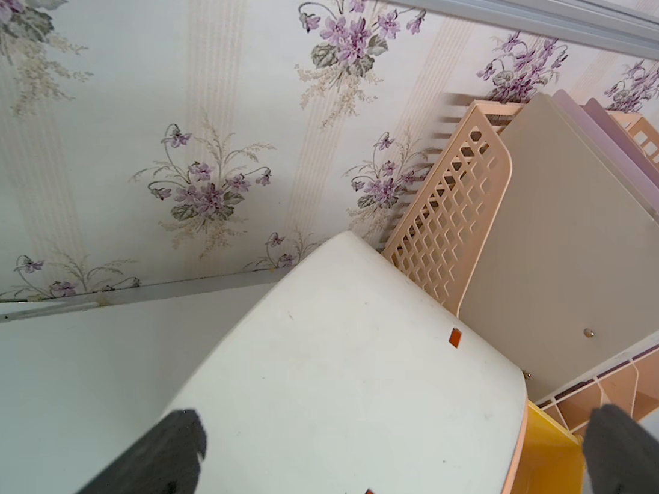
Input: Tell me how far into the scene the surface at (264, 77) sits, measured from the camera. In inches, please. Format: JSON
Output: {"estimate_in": 13.8}
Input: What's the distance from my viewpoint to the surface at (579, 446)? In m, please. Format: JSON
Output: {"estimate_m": 0.333}
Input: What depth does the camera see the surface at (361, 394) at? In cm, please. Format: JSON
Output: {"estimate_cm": 23.2}
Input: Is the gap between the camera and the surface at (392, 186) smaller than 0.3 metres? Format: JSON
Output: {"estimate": false}
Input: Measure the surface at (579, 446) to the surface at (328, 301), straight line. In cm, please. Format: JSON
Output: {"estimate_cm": 25.9}
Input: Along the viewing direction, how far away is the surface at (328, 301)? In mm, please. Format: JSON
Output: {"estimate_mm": 257}
